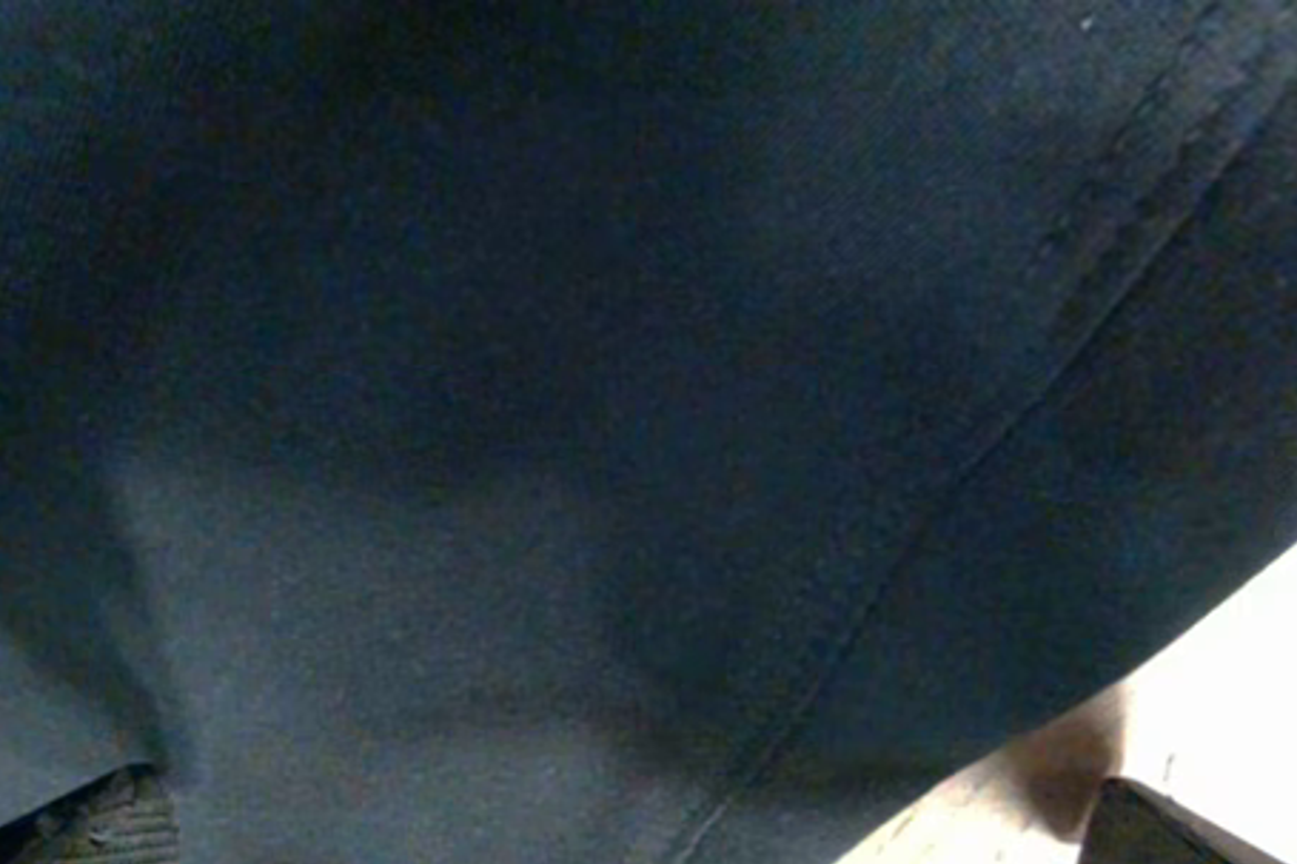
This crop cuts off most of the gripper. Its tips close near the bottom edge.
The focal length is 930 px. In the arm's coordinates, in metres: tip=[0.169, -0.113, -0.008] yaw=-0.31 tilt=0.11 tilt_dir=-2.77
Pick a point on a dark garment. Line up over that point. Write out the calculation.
Dark garment: pixel (517, 426)
Where the gripper would land: (630, 809)
Error right in the picture ≈ -0.011 m
Error up in the picture ≈ 0.043 m
Picture right, in the arm's axes = (cos(yaw), sin(yaw)) = (cos(-0.31), sin(-0.31)) = (0.952, -0.305)
Picture up, in the arm's axes = (-sin(yaw), cos(yaw)) = (0.305, 0.952)
Move = error right · picture right + error up · picture up = -0.011 · (0.952, -0.305) + 0.043 · (0.305, 0.952) = (0.003, 0.044) m
New position = tip + move = (0.169, -0.113) + (0.003, 0.044) = (0.172, -0.069) m
Length of the move = √(0.003² + 0.044²) = 0.044 m
Already lined up (within 0.02 m)? 0.044 ≥ 0.02, so no
